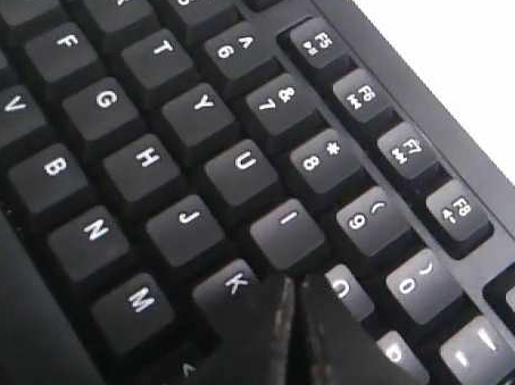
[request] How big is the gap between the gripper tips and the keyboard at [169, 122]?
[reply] Roughly 2.5 inches.
